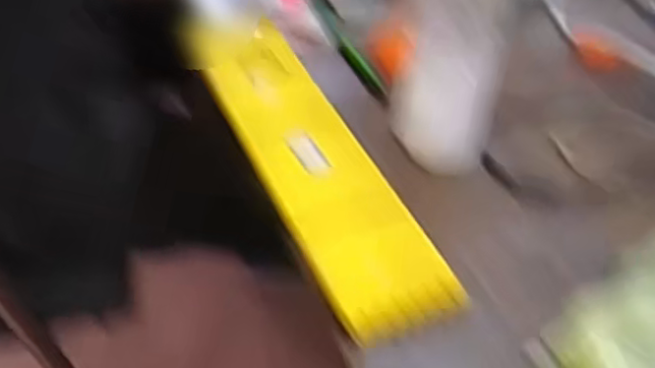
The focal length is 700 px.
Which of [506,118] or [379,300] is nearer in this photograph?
[379,300]

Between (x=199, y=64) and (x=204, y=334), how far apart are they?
651 millimetres

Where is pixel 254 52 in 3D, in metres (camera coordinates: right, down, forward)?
(-0.067, -0.121, 0.643)

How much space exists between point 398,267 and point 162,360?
818 mm

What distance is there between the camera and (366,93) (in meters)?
0.63

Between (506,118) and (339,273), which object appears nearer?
(339,273)

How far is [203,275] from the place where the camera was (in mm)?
1191

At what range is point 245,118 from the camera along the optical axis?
1.857 feet

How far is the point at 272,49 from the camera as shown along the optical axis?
0.65 metres

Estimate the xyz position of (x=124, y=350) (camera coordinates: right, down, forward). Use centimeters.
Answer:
(-33.8, 27.8, 116.6)

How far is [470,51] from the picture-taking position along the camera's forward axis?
0.51 m

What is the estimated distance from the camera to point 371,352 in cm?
42.7

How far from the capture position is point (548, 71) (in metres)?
0.66

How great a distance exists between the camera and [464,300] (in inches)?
17.71

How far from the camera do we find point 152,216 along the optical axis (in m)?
1.22

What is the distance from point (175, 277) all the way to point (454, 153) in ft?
2.54

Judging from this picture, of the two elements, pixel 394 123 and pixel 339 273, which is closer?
pixel 339 273

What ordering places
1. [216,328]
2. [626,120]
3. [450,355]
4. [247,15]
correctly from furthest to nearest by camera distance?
[216,328] > [247,15] > [626,120] > [450,355]

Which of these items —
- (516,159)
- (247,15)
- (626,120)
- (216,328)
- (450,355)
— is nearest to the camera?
(450,355)

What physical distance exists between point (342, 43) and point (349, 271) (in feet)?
0.97

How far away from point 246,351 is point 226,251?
0.17 meters

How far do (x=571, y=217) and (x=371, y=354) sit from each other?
18.6 centimetres

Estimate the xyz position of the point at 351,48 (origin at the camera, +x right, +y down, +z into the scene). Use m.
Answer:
(0.023, -0.129, 0.670)
